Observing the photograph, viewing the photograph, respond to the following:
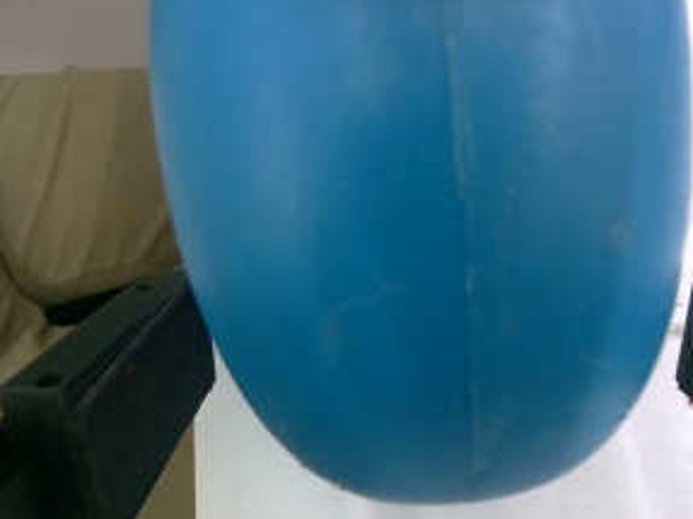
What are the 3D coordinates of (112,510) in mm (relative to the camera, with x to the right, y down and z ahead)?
(-28, 31, 67)

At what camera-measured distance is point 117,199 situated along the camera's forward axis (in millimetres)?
379

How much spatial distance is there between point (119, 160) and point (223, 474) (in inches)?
10.43

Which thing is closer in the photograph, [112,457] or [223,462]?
[112,457]

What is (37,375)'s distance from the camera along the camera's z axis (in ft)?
0.211

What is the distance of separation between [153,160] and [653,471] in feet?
1.166

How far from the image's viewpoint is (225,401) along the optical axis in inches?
7.64

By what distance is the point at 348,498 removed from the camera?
17.9 cm

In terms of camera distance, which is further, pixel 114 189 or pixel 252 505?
pixel 114 189

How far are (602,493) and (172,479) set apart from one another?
221 millimetres

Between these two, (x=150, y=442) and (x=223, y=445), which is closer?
(x=150, y=442)

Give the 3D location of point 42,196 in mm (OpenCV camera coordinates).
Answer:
(-196, -41, 359)

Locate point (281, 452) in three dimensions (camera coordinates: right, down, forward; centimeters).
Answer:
(-2.2, 6.7, 18.6)

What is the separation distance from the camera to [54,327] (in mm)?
377

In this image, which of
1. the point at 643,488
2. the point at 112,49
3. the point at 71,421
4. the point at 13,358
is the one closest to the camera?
the point at 71,421

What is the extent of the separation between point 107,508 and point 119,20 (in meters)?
1.257

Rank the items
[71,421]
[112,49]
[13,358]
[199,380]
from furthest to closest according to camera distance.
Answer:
[112,49] > [13,358] > [199,380] > [71,421]

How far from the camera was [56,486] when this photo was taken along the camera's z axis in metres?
0.063

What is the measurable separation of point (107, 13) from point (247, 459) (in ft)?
3.942

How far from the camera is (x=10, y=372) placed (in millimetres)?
312

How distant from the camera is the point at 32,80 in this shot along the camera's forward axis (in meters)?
0.372

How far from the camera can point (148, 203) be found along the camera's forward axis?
1.273 feet
